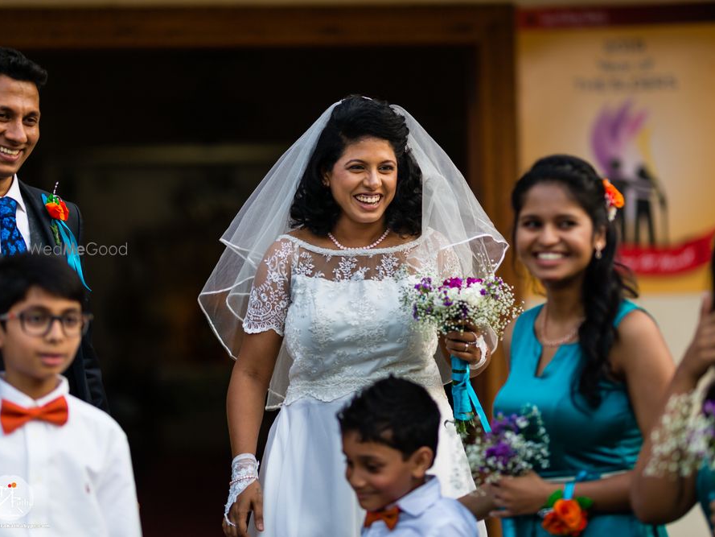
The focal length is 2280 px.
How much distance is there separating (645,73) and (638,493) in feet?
24.7

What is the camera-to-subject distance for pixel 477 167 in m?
13.1

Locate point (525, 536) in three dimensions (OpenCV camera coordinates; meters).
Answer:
(0.47, 0.75, 6.38)

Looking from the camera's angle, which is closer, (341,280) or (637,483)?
(637,483)

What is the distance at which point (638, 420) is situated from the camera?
19.4 feet

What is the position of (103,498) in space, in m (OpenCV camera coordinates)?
(-0.69, 0.63, 6.21)

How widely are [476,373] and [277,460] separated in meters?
0.89

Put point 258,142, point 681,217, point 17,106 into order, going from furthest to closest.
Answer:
point 258,142
point 681,217
point 17,106

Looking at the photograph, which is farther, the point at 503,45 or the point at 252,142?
the point at 252,142

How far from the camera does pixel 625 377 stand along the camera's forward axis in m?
6.03

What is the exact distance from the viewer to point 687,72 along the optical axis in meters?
12.9

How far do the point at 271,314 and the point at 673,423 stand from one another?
3.06 metres

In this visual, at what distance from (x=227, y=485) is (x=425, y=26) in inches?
319

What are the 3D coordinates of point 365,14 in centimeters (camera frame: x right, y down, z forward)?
(5, -143, 1286)

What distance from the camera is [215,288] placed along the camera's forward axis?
864 cm

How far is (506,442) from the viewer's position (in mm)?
6026

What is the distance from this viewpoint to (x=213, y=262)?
2557 centimetres

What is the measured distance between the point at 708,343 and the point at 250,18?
782 cm

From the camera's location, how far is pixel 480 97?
510 inches

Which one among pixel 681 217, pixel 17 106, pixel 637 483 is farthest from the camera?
pixel 681 217

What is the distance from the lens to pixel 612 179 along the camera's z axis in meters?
12.8

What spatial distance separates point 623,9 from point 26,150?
5.79 metres
